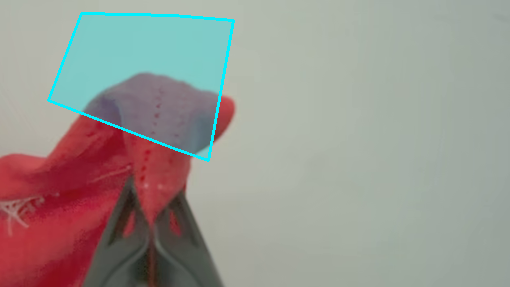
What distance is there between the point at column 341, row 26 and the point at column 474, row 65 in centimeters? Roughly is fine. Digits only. 11
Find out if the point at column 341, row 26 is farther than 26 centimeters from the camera yes
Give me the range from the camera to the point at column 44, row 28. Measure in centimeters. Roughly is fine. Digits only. 36
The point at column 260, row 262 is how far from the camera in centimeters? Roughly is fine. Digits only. 38
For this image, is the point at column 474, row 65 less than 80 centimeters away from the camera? yes
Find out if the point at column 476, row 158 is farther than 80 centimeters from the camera no
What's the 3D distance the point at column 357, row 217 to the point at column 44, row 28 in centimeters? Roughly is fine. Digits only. 35
